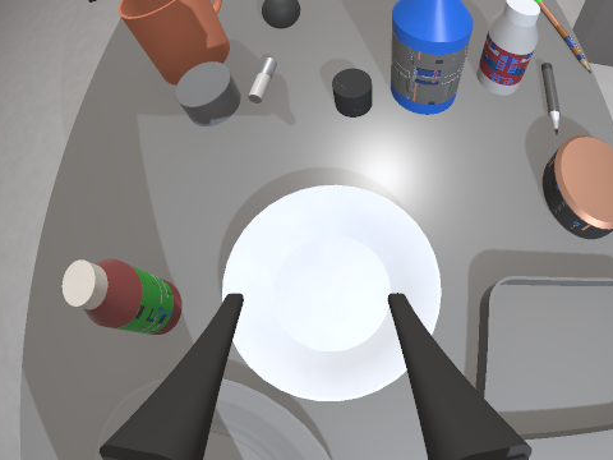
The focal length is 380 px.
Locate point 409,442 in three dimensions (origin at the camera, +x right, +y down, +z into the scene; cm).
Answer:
(7.4, 15.3, 23.3)

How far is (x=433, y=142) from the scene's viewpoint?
30.6 cm

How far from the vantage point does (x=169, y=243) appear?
0.316 meters

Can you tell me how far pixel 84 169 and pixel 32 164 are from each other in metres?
1.308

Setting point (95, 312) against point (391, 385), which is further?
point (391, 385)

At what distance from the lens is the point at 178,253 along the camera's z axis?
31.1 cm

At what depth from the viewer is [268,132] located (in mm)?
336

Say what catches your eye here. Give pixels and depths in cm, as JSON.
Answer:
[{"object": "tray", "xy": [563, 355], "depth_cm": 22.8}, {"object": "bottle", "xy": [123, 297], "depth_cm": 22.2}, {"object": "cap", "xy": [353, 92], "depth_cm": 30.1}, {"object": "can", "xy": [589, 188], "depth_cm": 23.4}, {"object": "plate", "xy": [330, 290], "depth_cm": 27.6}, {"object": "battery", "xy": [262, 81], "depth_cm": 34.1}]

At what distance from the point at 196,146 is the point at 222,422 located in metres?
0.247

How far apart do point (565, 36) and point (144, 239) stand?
0.498m

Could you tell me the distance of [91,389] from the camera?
11.14 inches

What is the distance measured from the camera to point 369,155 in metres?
0.311

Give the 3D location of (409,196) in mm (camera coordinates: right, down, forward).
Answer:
(83, -27, 294)

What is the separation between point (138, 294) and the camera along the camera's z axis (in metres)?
0.234

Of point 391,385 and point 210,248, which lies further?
point 210,248

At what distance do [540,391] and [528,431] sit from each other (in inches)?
1.24

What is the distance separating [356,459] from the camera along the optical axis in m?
0.235
